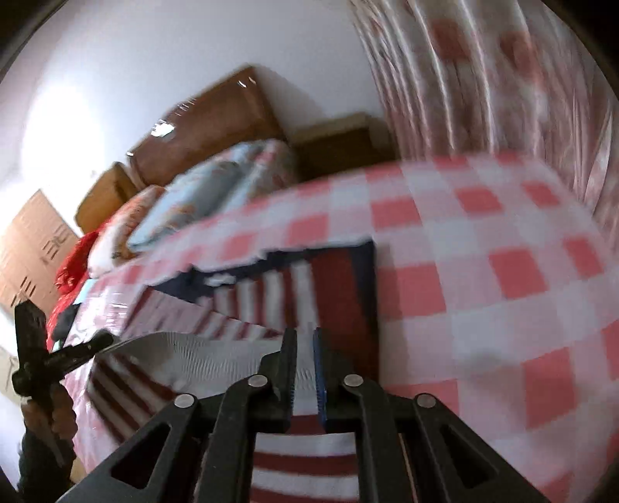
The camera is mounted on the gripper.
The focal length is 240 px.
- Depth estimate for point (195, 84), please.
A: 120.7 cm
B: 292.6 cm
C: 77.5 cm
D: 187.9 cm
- A: 120.7 cm
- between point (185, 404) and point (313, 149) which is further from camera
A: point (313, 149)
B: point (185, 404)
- A: point (313, 149)
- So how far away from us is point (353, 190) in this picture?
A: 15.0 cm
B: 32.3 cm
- B: 32.3 cm
